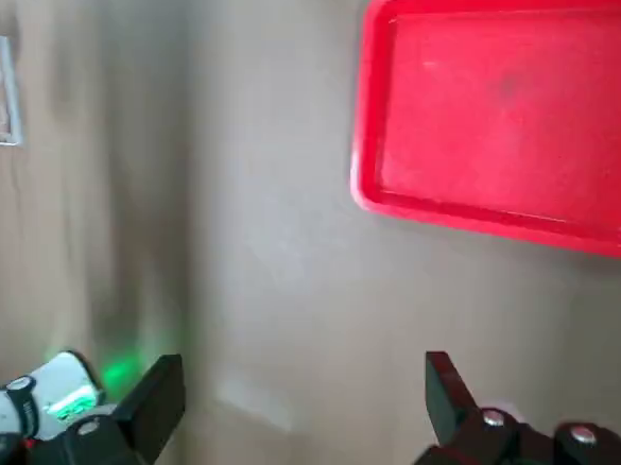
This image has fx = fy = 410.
EE-frame delta to the red tray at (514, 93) (inches; positive means right and up and forward): (8.3, 5.9, 12.4)
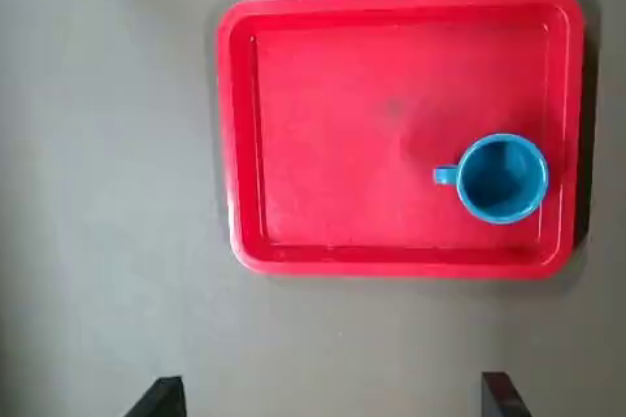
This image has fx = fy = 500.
EE-frame delta to the blue cup (inches; positive means right and up and forward): (5.4, 1.7, 13.4)
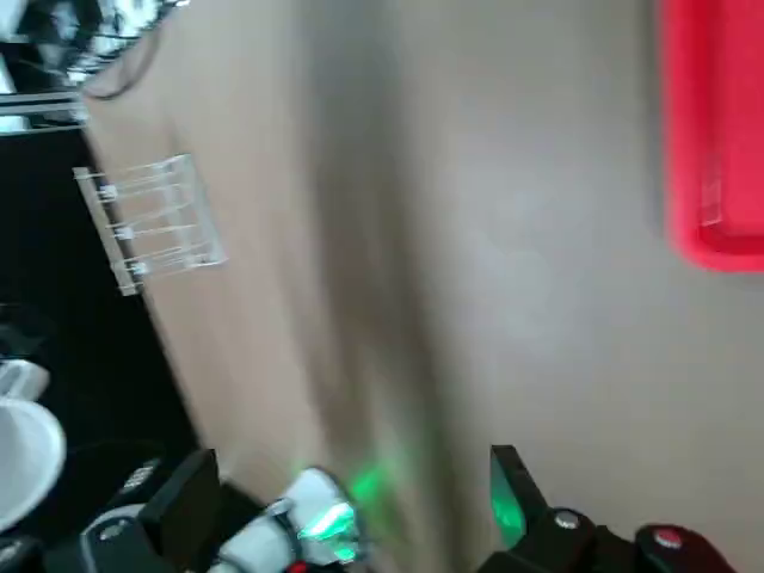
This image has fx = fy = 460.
EE-frame delta to the red tray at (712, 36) (inches; use signs: + is right and up and forward): (10.0, 8.7, 8.5)
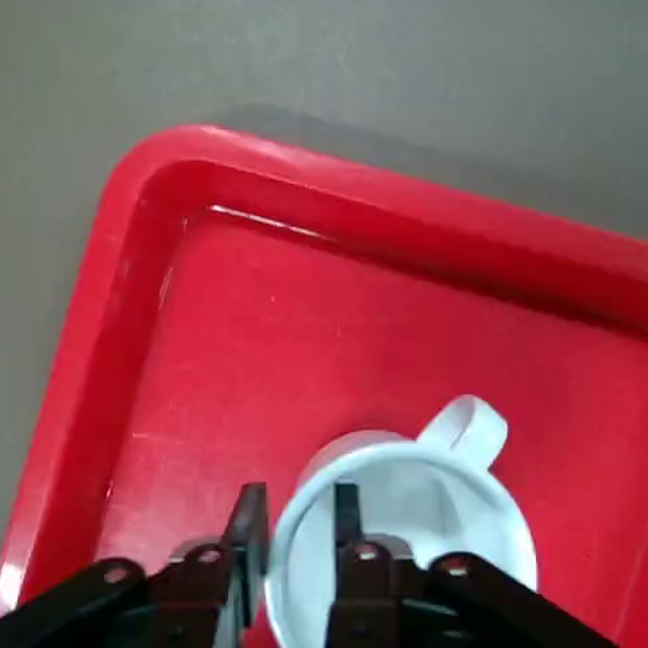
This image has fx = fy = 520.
EE-frame delta to the red tray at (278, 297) (inches; count right and up and forward as positive): (-0.6, 2.3, 2.8)
